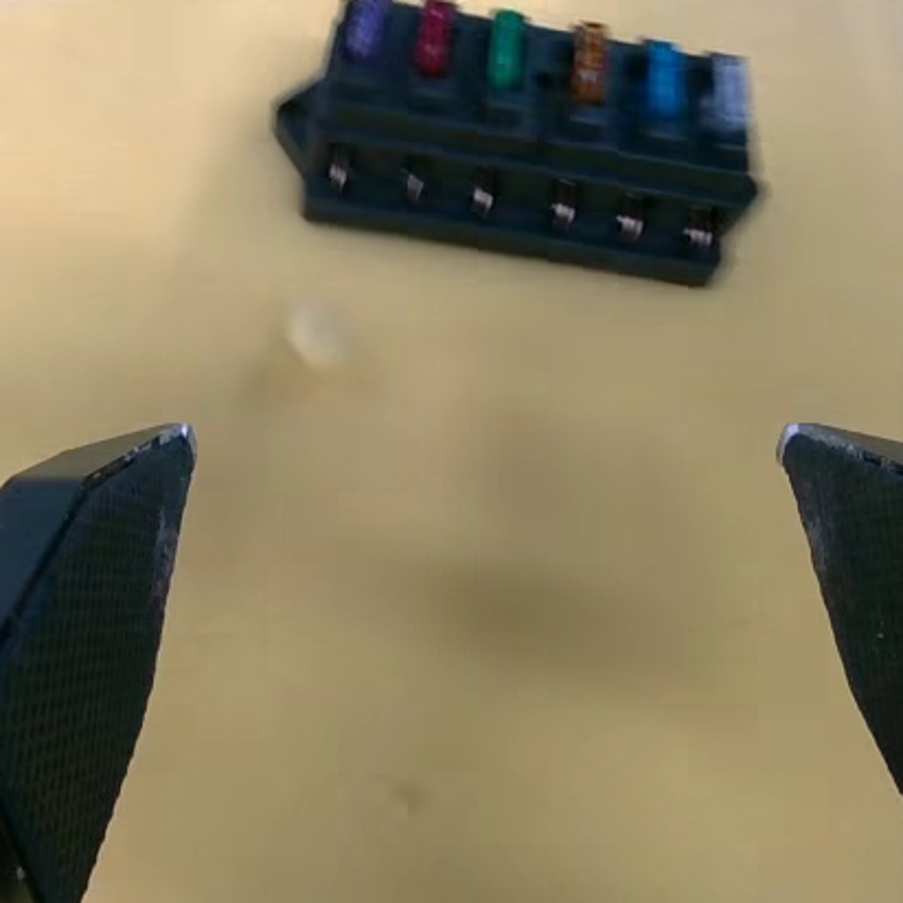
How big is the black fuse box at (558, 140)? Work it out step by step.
True span: about 10.0 cm
Edges: (291, 94), (749, 173)
Apparent span = sqrt((749 - 291)^2 + (173 - 94)^2) = 465 px
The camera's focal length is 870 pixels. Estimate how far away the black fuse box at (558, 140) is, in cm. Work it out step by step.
Distance from the camera = focal length * true span / apparent span = 870 * 10.0 / 465 = 18.7 cm
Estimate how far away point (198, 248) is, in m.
0.177
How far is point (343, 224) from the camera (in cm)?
18.3
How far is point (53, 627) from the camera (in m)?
0.064
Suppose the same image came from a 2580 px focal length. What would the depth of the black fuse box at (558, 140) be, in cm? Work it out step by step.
Distance from the camera = focal length * true span / apparent span = 2580 * 10.0 / 465 = 55.5 cm
